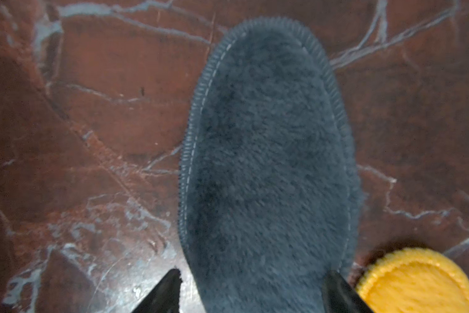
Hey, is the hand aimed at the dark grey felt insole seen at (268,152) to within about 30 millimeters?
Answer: no
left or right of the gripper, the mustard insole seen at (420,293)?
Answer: right
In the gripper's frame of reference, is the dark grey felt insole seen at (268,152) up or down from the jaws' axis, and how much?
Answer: up: 48 millimeters
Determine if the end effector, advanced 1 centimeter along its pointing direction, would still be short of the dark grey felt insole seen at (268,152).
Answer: yes
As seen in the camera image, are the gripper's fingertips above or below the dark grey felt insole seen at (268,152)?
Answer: below
